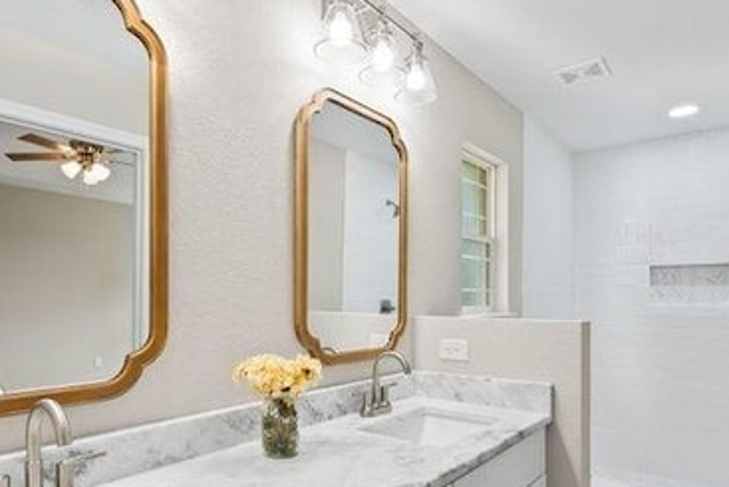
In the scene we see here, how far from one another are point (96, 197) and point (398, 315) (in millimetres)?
1198

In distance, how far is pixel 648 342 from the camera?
3485 mm

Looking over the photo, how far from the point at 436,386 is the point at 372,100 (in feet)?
3.58

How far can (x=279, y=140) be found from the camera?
1650mm

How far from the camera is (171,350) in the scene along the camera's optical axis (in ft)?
4.19

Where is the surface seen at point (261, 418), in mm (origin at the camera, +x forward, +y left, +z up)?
(1421, 280, -477)

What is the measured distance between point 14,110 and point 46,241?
25cm

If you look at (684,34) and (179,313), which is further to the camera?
(684,34)

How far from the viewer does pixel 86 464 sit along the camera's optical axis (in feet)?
3.40

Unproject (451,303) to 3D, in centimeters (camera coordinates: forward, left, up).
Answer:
(246, -39, -28)

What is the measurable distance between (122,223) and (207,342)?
0.36m

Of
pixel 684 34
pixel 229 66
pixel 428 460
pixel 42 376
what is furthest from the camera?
pixel 684 34

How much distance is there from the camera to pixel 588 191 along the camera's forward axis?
3861 mm

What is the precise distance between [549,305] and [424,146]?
5.37 ft

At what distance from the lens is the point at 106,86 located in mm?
1235

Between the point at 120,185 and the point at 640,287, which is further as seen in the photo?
the point at 640,287

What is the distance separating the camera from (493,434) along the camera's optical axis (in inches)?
58.9

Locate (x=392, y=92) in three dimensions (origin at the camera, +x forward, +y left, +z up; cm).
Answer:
(215, -10, 55)

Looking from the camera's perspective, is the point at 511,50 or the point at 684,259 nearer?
the point at 511,50

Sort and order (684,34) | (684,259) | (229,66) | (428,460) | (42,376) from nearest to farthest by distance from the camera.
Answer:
(42,376) → (428,460) → (229,66) → (684,34) → (684,259)

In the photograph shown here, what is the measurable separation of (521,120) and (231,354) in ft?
7.82

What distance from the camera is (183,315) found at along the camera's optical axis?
4.33 ft

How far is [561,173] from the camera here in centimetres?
375
